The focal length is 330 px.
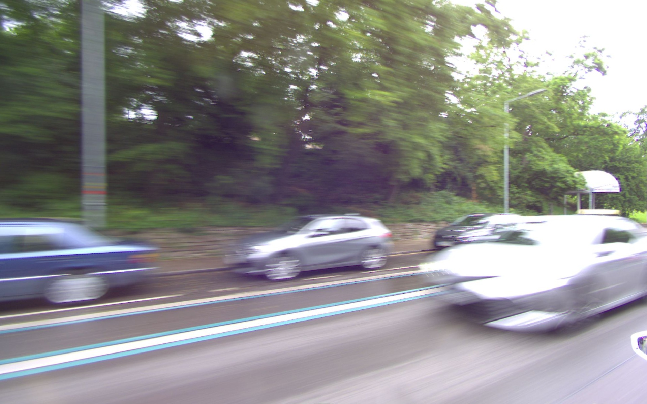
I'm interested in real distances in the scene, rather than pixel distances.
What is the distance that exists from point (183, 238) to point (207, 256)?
888 millimetres

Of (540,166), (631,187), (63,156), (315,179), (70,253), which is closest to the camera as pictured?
(70,253)

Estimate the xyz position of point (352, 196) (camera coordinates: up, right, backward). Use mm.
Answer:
(420, 1470, -17991)

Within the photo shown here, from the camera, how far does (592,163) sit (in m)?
31.7

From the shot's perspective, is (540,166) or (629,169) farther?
(629,169)

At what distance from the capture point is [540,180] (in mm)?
24933

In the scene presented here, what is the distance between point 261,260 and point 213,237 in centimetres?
396

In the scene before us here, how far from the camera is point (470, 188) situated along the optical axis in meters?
25.9

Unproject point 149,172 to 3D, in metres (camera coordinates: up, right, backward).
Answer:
(1.06, -6.21, -11.69)

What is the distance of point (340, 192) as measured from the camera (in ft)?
57.3

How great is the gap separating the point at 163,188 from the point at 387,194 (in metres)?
11.3

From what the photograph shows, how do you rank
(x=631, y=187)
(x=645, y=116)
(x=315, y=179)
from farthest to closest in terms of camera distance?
(x=645, y=116), (x=631, y=187), (x=315, y=179)

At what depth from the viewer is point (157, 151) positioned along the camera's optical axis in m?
10.8

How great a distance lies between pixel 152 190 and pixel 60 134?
3.89 meters

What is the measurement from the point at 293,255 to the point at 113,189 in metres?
7.50

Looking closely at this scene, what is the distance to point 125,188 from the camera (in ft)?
39.9

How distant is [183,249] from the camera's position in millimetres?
10022

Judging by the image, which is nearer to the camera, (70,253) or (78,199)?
(70,253)

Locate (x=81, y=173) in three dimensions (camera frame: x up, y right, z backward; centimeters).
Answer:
(109, -891, -1211)

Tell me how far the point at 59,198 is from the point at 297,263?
747 centimetres

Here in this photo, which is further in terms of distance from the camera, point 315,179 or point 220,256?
point 315,179

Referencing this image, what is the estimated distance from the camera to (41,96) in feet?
27.6

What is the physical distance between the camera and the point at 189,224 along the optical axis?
33.3ft
